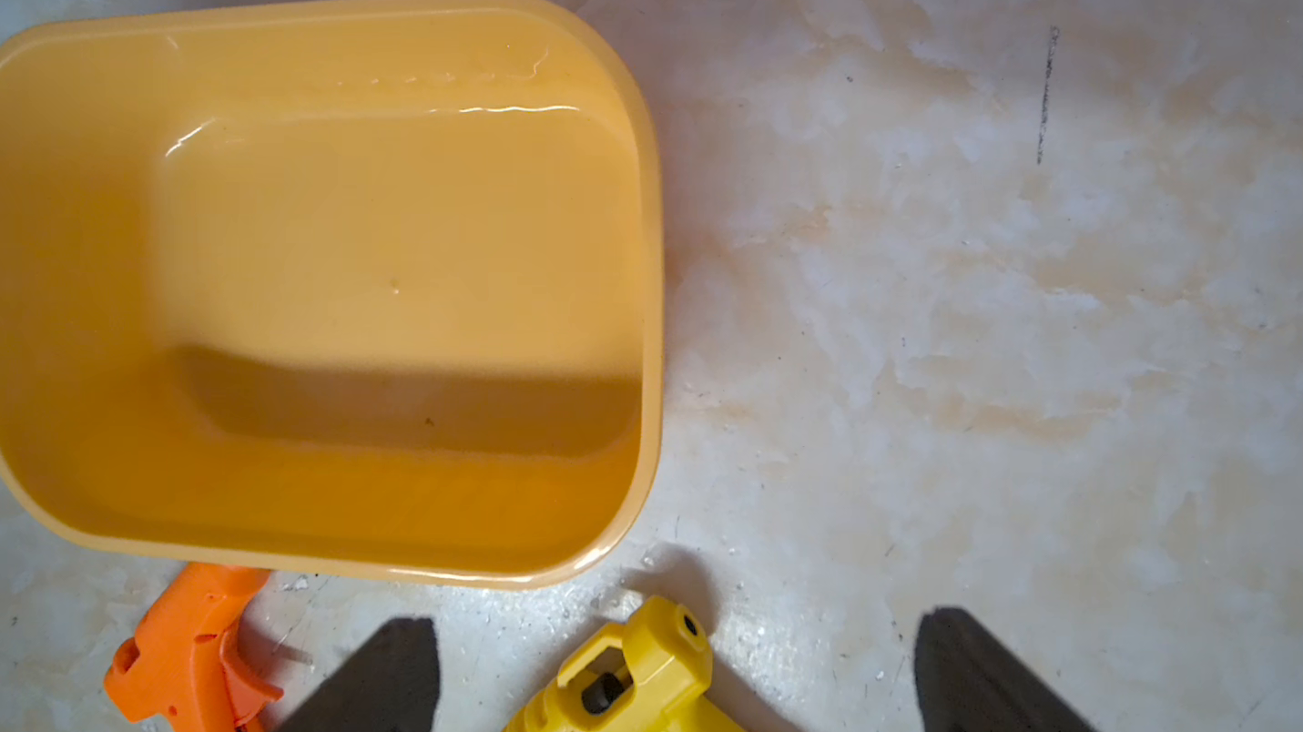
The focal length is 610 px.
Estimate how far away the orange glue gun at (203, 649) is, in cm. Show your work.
Real size ≈ 6.4 cm
Edge pixels: (153, 604), (264, 705)
Size in the image = √((264 - 153)² + (705 - 604)²) = 150 px
Distance = focal length · real size / size in the image = 610 · 6.4 / 150 = 26.0 cm
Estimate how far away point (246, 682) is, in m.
0.275
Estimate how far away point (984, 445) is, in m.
0.226
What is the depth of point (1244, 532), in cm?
21.4
